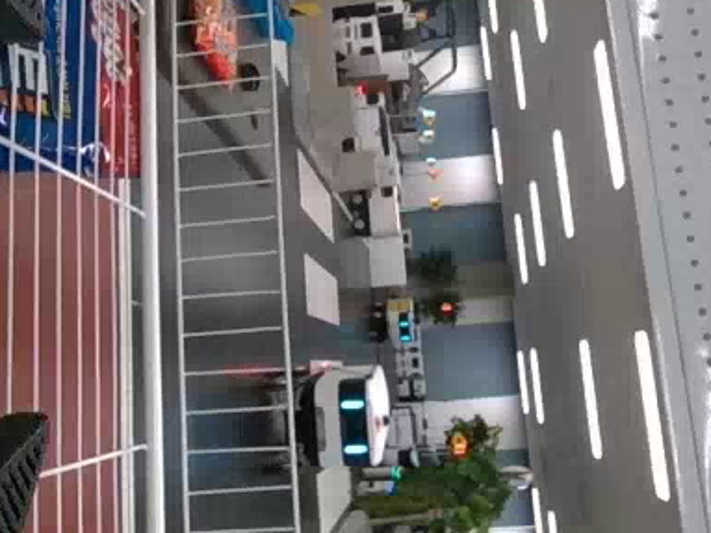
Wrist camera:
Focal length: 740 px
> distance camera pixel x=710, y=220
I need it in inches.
19.3 in
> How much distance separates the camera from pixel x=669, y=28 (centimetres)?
50.9 cm
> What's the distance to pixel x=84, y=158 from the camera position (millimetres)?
511 mm
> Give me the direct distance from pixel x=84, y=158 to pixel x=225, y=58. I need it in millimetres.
868 mm
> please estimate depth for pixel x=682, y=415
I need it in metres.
0.475 m
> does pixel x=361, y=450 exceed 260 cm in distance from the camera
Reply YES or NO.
YES
